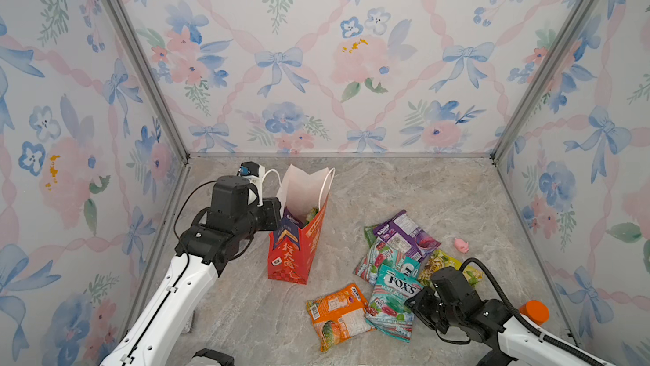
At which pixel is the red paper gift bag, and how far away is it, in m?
(301, 197), 0.910 m
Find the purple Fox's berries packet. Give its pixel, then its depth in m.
(290, 227), 0.751 m
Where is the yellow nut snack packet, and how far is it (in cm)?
(437, 260), 93.7 cm
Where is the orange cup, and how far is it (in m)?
(536, 310), 0.766 m
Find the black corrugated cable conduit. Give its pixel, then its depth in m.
(570, 353), 0.503 m
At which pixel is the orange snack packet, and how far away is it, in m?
(344, 313), 0.842 m
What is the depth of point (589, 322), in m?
0.84
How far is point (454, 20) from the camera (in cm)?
90.2
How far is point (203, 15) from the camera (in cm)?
88.6
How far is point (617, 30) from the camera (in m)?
0.78
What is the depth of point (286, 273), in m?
0.90
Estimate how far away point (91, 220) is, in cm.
75.7
